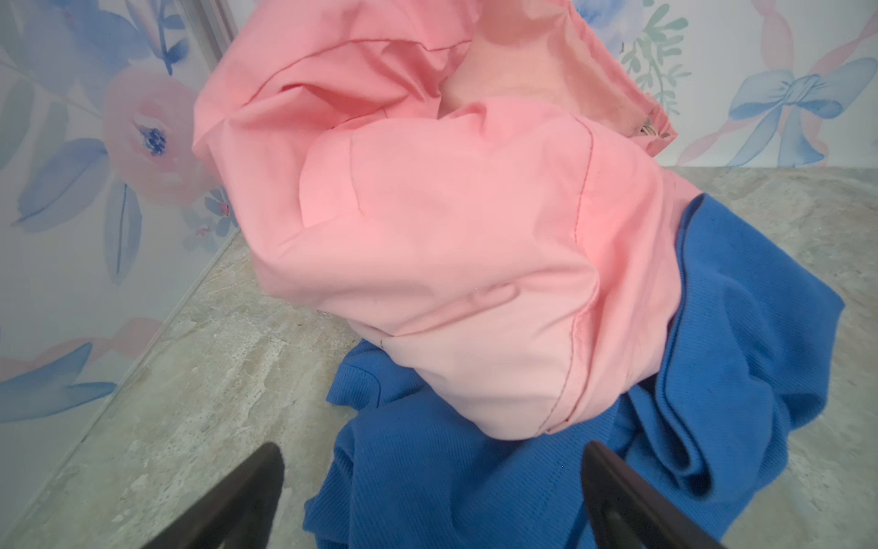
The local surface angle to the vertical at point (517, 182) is 64 deg.
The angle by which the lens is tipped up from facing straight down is 46 deg.
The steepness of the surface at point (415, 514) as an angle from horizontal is 24 deg.
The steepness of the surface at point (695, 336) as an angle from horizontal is 44 deg.
